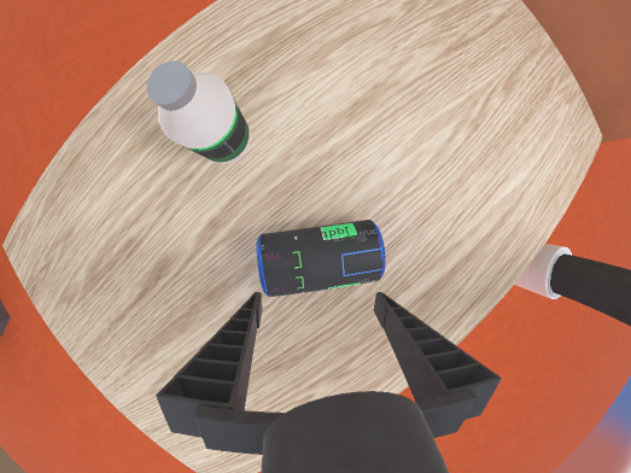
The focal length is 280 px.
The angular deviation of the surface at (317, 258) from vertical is 78°.
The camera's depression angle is 81°.
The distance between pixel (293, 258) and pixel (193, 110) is 15.4 cm.
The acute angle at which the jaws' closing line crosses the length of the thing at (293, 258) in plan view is 9°.
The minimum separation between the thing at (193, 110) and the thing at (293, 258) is 8.6 cm.
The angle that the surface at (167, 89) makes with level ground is 0°.
